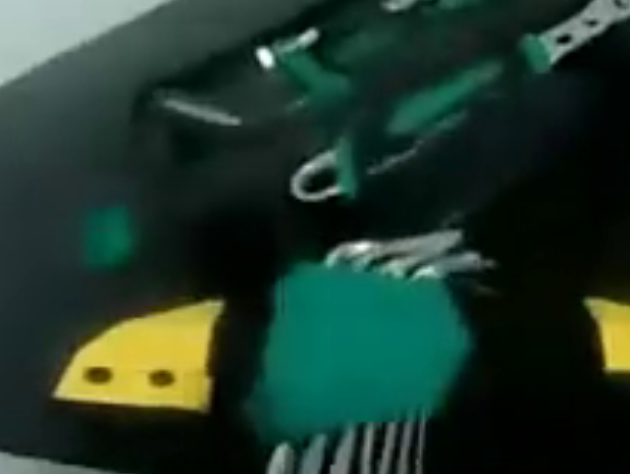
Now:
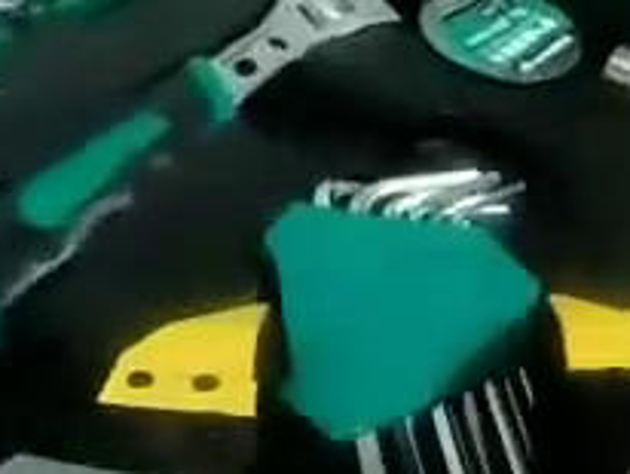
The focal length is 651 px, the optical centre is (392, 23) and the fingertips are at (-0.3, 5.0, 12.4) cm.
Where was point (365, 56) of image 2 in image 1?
out of view
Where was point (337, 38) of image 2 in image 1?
out of view
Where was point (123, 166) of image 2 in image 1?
[462, 98]
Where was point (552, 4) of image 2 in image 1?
out of view
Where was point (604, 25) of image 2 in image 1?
out of view
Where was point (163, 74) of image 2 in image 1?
[503, 46]
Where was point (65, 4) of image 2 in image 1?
[443, 6]
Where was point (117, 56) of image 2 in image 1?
[473, 37]
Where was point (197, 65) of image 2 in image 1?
[527, 39]
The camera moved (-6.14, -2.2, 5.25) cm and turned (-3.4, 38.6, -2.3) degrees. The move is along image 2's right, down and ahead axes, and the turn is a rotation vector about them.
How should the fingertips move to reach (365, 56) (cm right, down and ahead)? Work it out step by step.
Same point in image 1: out of view, so can't triangulate
Depth ≈ 19.4 cm
Right of the camera = (x - centre x) · depth / focal length = (365 - 392) · 19.4 / 651 = -0.8 cm
Down from the camera = (y - centre y) · depth / focal length = (56 - 23) · 19.4 / 651 = 1.0 cm
Offset = (right, down, depth) - fingertips = (-0.8, 1.0, 19.4) - (-0.3, 5.0, 12.4) = (-0.5, -4.0, 7.0) cm
If I closed now, would that point be between the fingertips? no
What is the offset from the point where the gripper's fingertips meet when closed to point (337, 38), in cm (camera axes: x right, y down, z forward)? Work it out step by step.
Same point in image 1: out of view, so can't triangulate
Depth ≈ 20.1 cm
Right of the camera = (x - centre x) · depth / focal length = (337 - 392) · 20.1 / 651 = -1.7 cm
Down from the camera = (y - centre y) · depth / focal length = (38 - 23) · 20.1 / 651 = 0.5 cm
Offset = (right, down, depth) - fingertips = (-1.7, 0.5, 20.1) - (-0.3, 5.0, 12.4) = (-1.4, -4.5, 7.7) cm
If I closed now, would that point be between the fingertips? no
